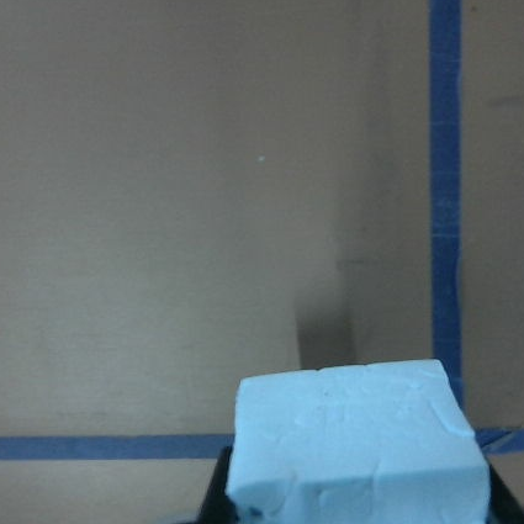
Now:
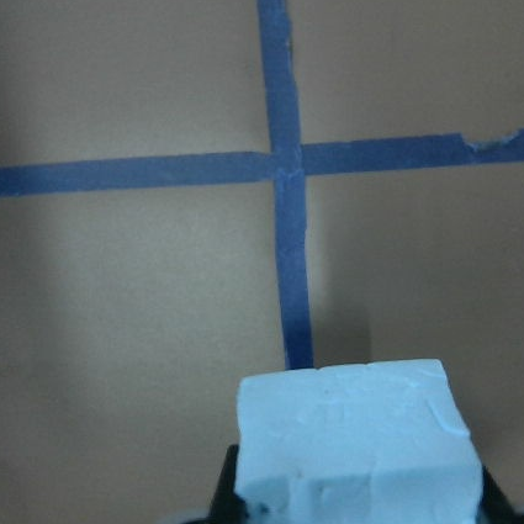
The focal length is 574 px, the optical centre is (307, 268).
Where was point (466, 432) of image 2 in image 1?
moved
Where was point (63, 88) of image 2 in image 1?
out of view
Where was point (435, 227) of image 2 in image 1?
out of view
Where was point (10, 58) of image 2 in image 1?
out of view
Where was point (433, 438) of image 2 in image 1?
moved
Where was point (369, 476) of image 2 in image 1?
moved
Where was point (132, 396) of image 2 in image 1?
out of view
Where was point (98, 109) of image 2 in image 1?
out of view
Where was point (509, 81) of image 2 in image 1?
out of view
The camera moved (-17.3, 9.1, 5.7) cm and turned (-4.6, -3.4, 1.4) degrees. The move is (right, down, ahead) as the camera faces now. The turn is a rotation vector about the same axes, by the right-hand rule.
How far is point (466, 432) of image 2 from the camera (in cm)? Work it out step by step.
Same point in image 1: it moved, so can't triangulate
Estimated depth ~ 14.2 cm
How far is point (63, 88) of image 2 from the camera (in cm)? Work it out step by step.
Same point in image 1: out of view, so can't triangulate
Estimated depth ~ 18.2 cm
